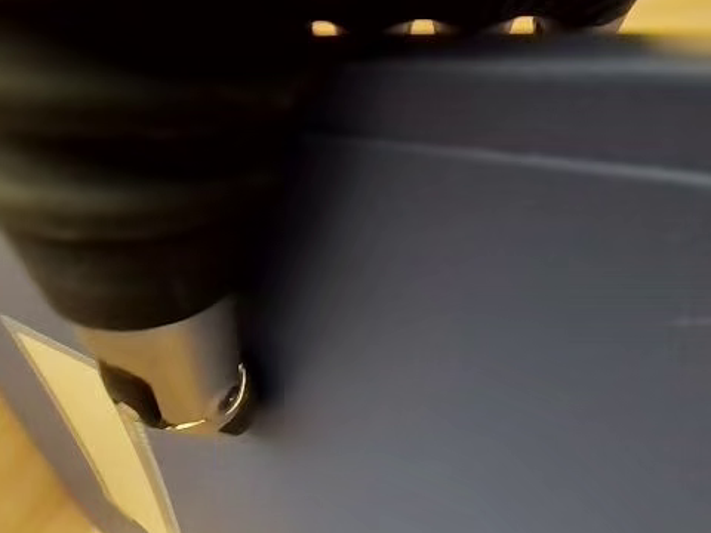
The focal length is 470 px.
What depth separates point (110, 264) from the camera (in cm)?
8.3

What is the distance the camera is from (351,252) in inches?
3.68

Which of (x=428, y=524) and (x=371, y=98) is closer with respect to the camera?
(x=371, y=98)

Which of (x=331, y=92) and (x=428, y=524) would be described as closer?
(x=331, y=92)

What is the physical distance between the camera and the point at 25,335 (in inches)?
7.80

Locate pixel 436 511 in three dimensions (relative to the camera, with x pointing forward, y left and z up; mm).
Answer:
(114, -19, -59)

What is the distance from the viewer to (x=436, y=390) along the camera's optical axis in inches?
3.85

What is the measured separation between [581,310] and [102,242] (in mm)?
79

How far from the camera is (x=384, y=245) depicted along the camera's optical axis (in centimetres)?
8.9

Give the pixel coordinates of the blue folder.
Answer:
(544, 366)

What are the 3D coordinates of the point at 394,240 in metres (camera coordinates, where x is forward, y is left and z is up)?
(0.087, -0.007, 0.005)

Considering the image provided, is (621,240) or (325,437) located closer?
(621,240)

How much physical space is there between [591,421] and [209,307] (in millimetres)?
77

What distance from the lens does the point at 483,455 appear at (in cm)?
9.9

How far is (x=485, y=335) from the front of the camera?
86 millimetres

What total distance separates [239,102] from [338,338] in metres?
0.056

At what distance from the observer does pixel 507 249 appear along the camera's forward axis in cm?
7.7
